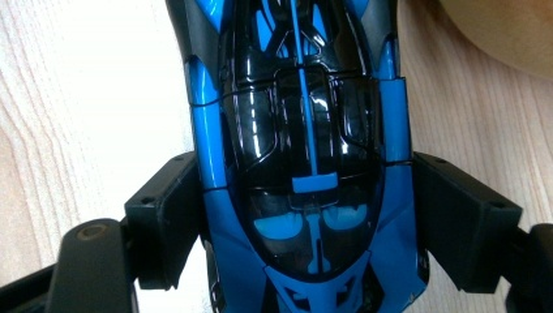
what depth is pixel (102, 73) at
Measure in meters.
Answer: about 0.100 meters
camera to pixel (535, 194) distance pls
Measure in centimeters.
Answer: about 11.3 centimeters
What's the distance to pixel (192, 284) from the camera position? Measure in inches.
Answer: about 4.2 inches
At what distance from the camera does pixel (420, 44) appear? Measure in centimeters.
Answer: about 10.7 centimeters
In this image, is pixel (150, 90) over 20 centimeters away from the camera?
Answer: no
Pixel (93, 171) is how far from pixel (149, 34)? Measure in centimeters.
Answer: about 5.3 centimeters
